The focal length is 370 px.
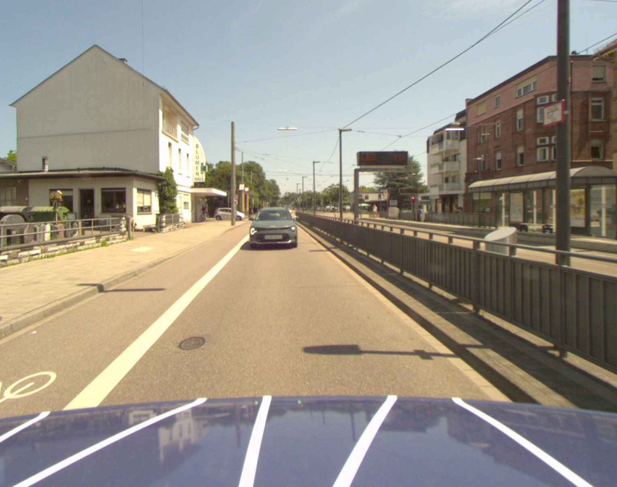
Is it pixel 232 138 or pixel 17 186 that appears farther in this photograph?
pixel 232 138

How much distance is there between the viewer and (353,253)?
39.6 ft

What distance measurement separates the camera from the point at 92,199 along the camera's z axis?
25823mm

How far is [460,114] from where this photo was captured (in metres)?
55.0

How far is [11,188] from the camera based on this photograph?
21223 millimetres

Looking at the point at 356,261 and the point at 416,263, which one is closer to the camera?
the point at 416,263

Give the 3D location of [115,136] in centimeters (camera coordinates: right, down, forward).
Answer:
(-1455, -801, 2556)

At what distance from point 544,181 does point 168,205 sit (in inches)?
879

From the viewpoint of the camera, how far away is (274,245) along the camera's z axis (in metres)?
15.9

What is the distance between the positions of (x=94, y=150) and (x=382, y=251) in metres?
25.7

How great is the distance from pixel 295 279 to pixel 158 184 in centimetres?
1977

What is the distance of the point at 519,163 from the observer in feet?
126

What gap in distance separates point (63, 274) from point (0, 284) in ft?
4.69

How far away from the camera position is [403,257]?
776 centimetres

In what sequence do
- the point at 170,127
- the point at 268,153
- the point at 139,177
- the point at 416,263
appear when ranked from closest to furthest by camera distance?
the point at 416,263
the point at 139,177
the point at 170,127
the point at 268,153

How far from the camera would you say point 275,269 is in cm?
976

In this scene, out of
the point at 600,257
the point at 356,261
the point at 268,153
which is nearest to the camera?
the point at 356,261

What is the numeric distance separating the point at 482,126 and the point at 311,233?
33.4 metres

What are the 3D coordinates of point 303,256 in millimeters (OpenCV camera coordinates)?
(-273, 400, 12409)

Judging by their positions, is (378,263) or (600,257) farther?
(600,257)

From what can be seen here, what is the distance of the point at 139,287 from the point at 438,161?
54.3 m

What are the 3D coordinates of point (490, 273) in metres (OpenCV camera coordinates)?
(2.07, 0.33, 4.64)

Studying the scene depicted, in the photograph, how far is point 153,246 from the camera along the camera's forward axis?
49.9 ft
